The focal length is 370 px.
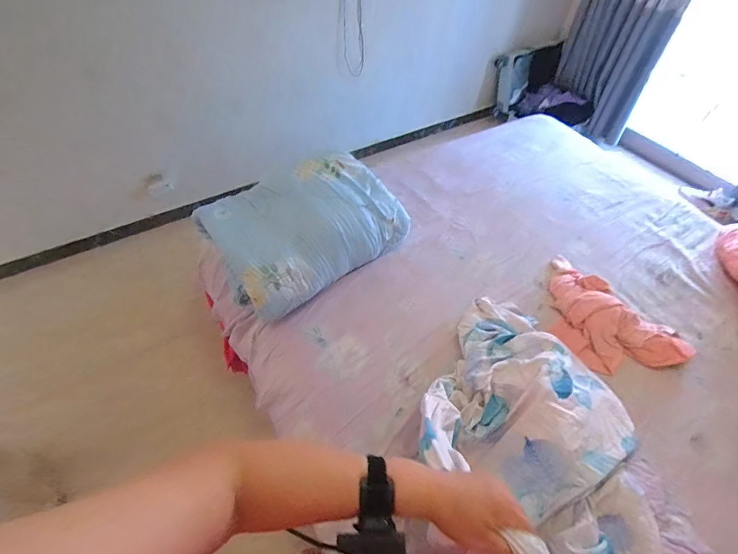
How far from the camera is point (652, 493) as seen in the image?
0.847m

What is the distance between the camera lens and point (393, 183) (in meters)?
1.570

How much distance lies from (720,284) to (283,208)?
152.8 centimetres

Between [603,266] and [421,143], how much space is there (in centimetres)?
159.2

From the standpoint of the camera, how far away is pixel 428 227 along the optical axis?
142.3 cm

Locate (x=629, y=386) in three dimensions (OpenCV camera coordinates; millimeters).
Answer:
(748, 314, 1062)

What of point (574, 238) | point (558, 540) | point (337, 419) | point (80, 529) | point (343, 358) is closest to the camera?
point (80, 529)

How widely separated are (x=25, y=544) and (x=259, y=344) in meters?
0.967

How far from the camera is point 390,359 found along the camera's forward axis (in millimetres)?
1098

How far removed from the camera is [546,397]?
2.887 feet

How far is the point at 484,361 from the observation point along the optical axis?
972 millimetres

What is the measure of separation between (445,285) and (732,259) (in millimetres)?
986

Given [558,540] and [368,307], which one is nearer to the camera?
[558,540]

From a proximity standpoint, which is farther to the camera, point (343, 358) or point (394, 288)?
point (394, 288)

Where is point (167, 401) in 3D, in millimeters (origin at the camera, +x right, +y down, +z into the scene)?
(-914, 563, 1687)

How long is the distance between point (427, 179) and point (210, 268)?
0.986m

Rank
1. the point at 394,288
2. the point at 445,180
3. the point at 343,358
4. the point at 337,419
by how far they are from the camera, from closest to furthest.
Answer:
the point at 337,419 → the point at 343,358 → the point at 394,288 → the point at 445,180

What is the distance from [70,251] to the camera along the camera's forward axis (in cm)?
183.6

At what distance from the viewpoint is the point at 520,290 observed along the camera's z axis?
1.259 m

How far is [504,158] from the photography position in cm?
172.4

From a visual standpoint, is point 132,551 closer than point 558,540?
Yes

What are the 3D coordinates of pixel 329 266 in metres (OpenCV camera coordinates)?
(-0.122, -0.033, 1.128)

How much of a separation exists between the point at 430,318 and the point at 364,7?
1.720m
